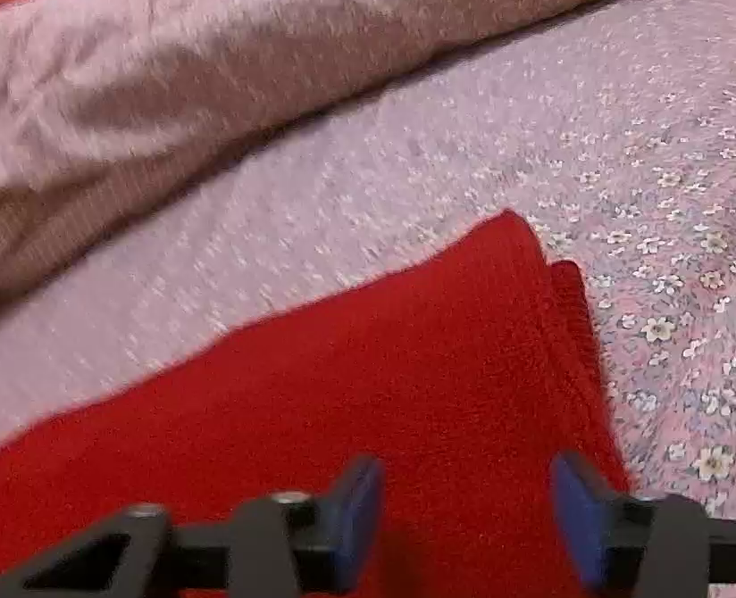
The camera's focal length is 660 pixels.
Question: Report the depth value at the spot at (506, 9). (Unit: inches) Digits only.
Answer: 22.8

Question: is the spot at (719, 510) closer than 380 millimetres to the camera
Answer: Yes.

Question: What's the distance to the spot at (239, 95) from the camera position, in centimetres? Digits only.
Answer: 60.7

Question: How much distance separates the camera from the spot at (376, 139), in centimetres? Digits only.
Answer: 52.3

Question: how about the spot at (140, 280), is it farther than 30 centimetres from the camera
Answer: Yes.

